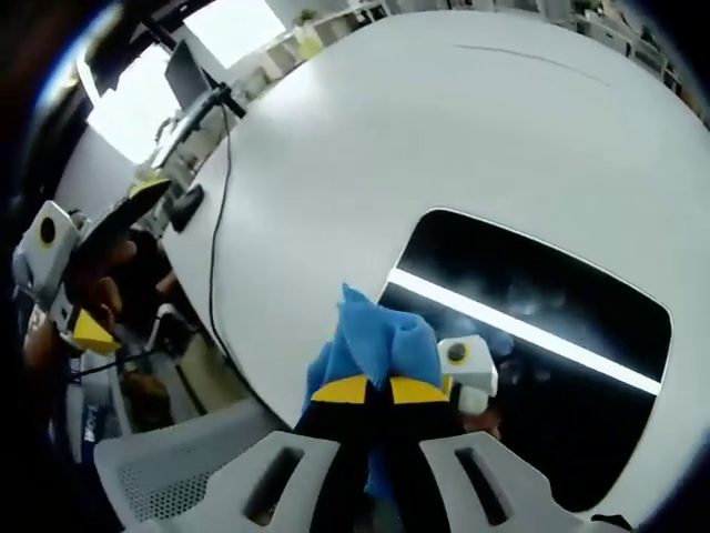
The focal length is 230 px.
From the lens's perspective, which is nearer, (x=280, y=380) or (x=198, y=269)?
(x=280, y=380)

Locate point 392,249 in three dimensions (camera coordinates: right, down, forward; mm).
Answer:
(18, -16, 161)

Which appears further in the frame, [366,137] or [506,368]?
[366,137]

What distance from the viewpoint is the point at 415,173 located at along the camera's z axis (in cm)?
17.6

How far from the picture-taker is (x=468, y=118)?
17.8 centimetres

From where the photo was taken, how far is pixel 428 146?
18.2cm

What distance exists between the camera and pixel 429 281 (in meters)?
0.142

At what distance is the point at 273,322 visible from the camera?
0.589 feet

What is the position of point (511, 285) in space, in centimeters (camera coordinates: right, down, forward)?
(8.7, 0.8, 12.1)

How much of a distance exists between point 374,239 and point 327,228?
45 mm

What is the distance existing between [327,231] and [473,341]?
136 mm

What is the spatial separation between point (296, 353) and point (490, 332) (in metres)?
0.134

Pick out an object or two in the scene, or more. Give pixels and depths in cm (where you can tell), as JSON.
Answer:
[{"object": "blue cloth", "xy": [377, 344], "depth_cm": 11.0}, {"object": "mirror", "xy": [533, 333]}]

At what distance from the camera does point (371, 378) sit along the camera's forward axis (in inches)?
4.00

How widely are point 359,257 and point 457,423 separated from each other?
127mm

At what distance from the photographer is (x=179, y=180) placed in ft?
4.499

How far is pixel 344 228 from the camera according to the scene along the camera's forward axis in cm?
18.3

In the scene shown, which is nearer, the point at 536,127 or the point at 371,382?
the point at 371,382
